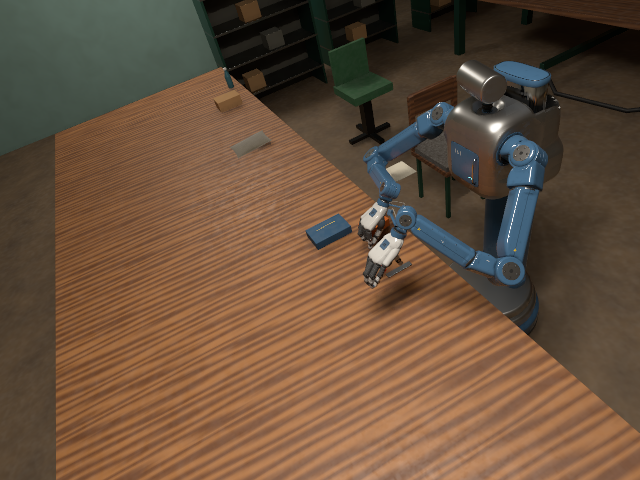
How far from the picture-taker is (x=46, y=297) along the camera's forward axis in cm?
391.1

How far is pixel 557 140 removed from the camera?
1.882 meters

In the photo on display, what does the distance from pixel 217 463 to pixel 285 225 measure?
4.367 ft

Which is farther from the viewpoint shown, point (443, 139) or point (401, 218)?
point (443, 139)

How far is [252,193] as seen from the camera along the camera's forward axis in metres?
2.869

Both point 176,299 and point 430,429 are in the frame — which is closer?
point 430,429

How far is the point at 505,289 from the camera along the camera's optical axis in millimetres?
2542

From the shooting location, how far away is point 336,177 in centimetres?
279.1

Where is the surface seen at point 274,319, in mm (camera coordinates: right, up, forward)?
(-218, -381, 2051)

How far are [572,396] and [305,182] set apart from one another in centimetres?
189.2

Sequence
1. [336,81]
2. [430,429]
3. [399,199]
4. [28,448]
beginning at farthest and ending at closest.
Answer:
1. [336,81]
2. [399,199]
3. [28,448]
4. [430,429]

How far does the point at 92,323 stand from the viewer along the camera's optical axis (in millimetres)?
2304

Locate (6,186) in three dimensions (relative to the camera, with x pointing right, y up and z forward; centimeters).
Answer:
(-427.4, 72.9, 582.9)

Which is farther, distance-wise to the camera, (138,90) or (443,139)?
(138,90)

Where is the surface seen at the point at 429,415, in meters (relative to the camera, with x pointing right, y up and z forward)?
(0.402, -0.644, 1.569)

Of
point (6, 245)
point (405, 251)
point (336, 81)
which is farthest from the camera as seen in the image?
point (6, 245)

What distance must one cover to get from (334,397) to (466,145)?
1.202 m

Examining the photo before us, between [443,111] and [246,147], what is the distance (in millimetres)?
1737

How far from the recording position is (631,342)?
8.053 feet

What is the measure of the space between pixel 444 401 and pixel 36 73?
7324mm

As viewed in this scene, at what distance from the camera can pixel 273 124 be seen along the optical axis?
11.601 ft

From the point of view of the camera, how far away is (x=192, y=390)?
186.5cm

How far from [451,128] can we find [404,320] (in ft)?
2.892
